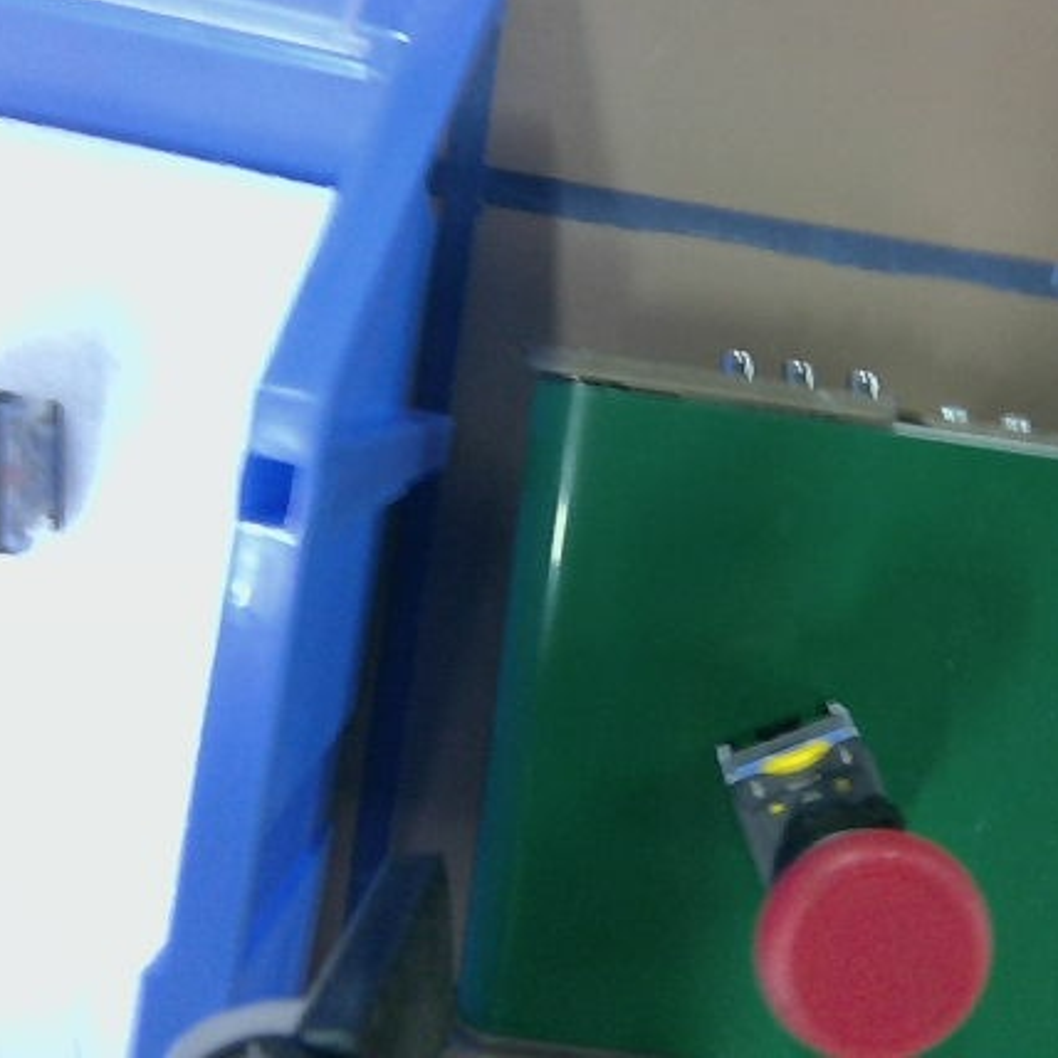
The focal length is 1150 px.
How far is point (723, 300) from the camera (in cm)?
31.7
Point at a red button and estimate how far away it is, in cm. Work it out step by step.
Pixel: (873, 935)
Endpoints: (757, 943), (990, 943)
Size in the image = 990 - 757 = 233 px
True size ≈ 4.1 cm
Depth = focal length · true size / size in the image = 1150 · 4.1 / 233 = 20.2 cm
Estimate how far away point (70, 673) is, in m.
0.284
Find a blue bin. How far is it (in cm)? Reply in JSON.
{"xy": [218, 43], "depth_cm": 24.1}
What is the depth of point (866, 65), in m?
0.312
